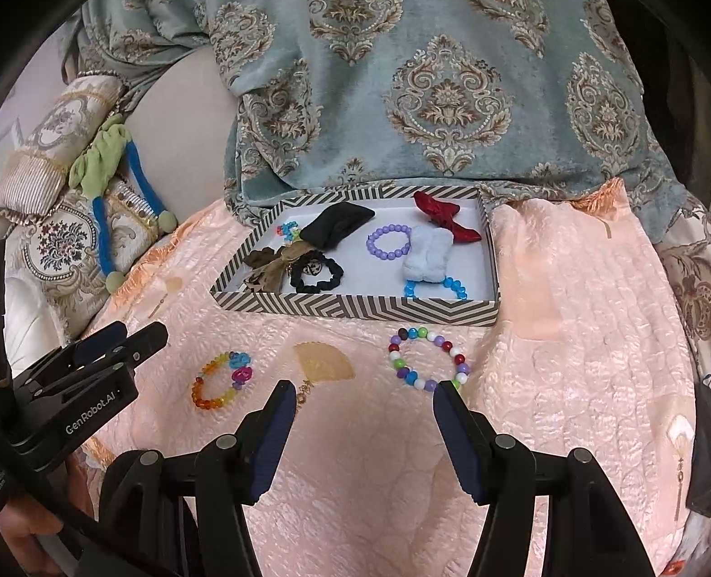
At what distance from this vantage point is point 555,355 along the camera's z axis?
196 millimetres

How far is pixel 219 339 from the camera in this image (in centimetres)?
30.4

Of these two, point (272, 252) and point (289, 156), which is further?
point (289, 156)

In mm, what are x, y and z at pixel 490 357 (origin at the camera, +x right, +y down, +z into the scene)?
(107, 53, 199)

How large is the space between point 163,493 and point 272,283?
0.965 ft

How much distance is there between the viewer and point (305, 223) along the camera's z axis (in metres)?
0.448

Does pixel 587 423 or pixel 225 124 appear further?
pixel 225 124

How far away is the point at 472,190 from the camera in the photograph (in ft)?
1.202

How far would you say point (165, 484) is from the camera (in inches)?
1.96

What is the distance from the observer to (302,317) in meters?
0.303

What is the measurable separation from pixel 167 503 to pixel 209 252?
511 millimetres

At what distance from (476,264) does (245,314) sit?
0.283 metres

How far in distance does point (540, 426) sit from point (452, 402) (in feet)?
0.454

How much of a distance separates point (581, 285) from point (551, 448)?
0.651 feet

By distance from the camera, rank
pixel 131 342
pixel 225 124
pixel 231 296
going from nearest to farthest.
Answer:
pixel 131 342 < pixel 231 296 < pixel 225 124

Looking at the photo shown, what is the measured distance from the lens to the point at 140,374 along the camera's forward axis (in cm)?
27.8

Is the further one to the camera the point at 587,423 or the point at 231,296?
the point at 231,296

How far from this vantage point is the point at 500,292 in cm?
23.9

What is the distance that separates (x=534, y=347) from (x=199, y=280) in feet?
1.449

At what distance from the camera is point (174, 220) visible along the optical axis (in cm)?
75.7

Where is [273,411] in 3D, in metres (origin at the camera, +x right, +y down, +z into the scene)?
(-0.029, 0.042, 0.087)

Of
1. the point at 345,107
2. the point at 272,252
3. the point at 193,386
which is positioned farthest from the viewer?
the point at 345,107

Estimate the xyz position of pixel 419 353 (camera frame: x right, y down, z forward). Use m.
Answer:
(0.056, 0.057, 0.236)
